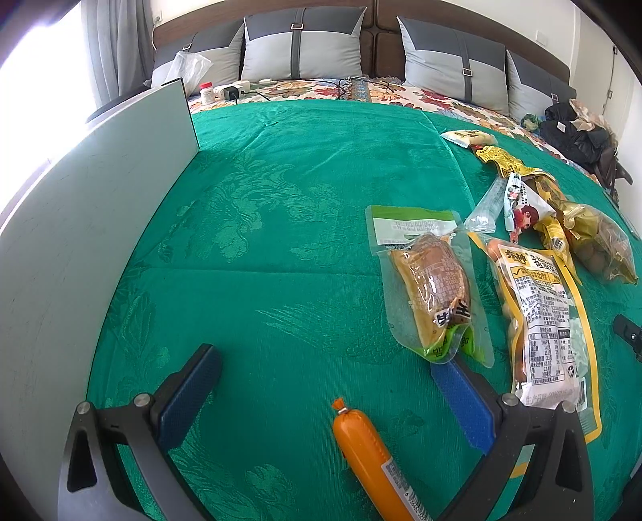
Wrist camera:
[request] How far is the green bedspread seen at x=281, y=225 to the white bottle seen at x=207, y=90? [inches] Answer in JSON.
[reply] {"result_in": 34.8}
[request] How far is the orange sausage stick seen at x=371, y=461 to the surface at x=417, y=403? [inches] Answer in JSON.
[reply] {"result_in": 1.5}
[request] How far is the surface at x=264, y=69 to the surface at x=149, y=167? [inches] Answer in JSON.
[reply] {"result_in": 41.3}
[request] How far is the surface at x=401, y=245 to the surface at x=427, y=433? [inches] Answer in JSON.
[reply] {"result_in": 4.4}
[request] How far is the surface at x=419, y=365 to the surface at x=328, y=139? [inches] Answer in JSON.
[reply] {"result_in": 9.6}
